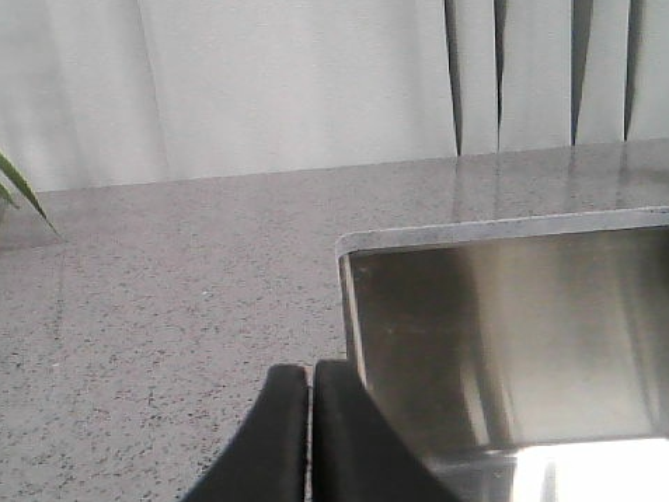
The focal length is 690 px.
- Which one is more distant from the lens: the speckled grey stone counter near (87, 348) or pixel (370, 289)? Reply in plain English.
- For the speckled grey stone counter near (87, 348) versus pixel (370, 289), the deeper object is pixel (370, 289).
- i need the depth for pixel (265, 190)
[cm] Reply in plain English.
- Looking through the camera, pixel (265, 190) is about 60.5 centimeters away.
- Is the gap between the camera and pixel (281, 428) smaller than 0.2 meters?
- Yes.
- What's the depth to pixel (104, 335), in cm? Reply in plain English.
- Seen from the camera, pixel (104, 335) lies at a depth of 38.9 centimeters.
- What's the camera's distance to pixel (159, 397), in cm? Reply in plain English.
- From where the picture was taken, pixel (159, 397) is about 32.8 centimeters away.
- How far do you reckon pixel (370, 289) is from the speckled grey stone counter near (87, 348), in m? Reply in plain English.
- From pixel (370, 289) to the speckled grey stone counter near (87, 348) it is 0.191 meters.
